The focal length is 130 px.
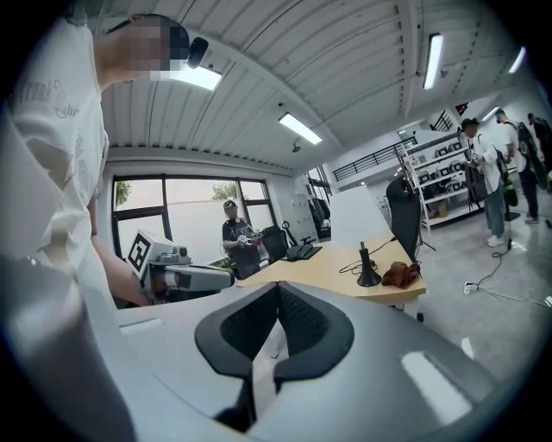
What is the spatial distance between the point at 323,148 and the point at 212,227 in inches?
140.33

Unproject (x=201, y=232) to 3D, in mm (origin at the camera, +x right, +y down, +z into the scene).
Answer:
(-1471, 275, 2294)

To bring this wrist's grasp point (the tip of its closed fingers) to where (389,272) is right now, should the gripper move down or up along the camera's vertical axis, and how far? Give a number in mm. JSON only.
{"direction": "down", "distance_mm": 139}

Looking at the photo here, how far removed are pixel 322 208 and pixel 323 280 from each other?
418.9 centimetres

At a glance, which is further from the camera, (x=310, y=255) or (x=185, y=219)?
(x=185, y=219)

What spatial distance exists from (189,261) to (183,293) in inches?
2.98

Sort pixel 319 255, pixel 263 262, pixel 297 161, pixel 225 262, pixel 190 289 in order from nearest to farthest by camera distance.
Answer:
pixel 190 289
pixel 319 255
pixel 225 262
pixel 263 262
pixel 297 161

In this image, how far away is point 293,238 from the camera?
253.7 centimetres

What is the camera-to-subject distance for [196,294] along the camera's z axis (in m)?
0.164

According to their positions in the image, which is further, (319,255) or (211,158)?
(211,158)

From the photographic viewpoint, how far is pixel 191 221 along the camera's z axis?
221.2 centimetres

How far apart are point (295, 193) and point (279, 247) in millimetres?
1688

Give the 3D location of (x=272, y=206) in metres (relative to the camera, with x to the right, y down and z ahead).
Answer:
(-0.166, -0.339, 3.764)

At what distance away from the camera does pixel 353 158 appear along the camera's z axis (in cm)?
511.2

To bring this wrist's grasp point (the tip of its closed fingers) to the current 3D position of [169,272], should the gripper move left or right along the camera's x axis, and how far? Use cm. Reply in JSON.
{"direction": "left", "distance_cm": 15.6}

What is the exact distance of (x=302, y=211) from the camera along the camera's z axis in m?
3.518

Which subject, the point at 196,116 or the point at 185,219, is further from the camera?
the point at 185,219

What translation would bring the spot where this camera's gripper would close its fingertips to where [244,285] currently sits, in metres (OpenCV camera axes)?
(-0.212, 0.387, 0.682)

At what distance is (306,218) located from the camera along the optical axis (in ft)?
11.769

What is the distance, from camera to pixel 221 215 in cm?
270.3

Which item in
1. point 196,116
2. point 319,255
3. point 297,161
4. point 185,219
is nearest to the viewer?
point 319,255

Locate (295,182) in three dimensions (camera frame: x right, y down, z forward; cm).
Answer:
(62.9, -128.2, 454.7)

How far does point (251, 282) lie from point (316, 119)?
2617 mm

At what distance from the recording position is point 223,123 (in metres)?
1.740

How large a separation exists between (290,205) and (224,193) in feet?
5.360

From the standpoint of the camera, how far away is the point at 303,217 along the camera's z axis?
3.481m

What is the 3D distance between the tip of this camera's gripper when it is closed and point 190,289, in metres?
0.134
